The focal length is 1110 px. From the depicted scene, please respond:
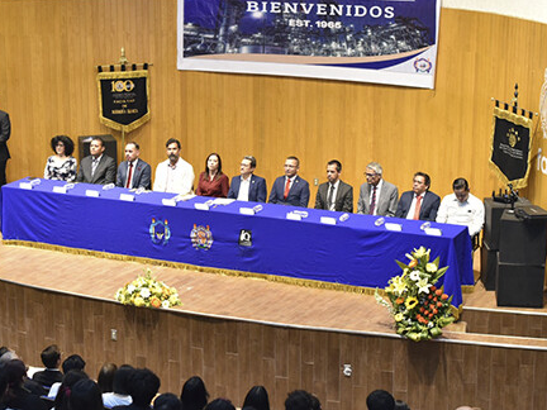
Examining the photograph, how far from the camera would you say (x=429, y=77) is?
487 inches

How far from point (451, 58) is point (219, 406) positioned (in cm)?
746

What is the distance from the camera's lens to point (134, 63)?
13.9 metres

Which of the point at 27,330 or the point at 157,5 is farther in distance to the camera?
the point at 157,5

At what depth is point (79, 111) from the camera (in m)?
13.9

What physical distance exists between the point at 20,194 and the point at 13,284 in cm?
145

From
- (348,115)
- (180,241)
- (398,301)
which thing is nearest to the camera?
(398,301)

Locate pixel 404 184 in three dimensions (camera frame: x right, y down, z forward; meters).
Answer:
(1.50, -0.24, 12.75)

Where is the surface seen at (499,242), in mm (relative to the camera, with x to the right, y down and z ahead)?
(1948, 322, 9654)

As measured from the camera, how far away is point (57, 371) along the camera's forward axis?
7.38 meters

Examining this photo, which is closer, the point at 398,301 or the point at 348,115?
the point at 398,301

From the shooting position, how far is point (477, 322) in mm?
9560

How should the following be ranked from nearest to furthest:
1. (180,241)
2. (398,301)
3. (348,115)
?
(398,301)
(180,241)
(348,115)

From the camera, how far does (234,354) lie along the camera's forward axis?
916 centimetres

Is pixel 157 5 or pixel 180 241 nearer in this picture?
pixel 180 241

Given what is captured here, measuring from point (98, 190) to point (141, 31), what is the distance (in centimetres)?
352

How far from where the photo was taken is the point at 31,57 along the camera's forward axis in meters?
13.5

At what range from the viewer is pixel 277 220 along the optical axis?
33.0 feet

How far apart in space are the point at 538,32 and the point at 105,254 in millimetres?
4698

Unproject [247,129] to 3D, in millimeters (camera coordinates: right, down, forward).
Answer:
(-322, -935, 13707)

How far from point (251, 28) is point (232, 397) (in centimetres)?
560

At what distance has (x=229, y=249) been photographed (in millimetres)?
10351

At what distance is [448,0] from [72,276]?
5.10 meters
